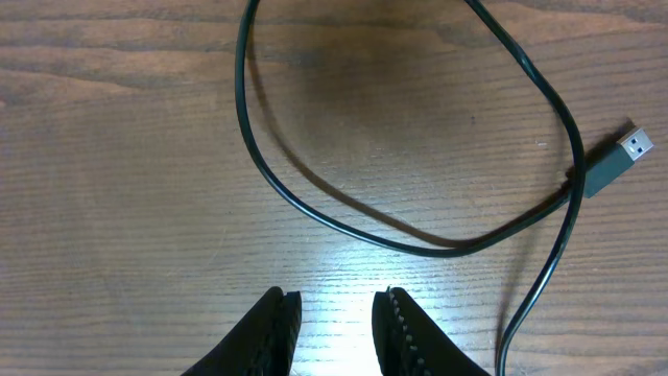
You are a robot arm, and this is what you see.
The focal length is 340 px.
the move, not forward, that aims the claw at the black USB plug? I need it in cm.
14.1 centimeters to the right; 1.1 centimeters up

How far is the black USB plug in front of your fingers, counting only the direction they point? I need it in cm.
8.7 centimeters

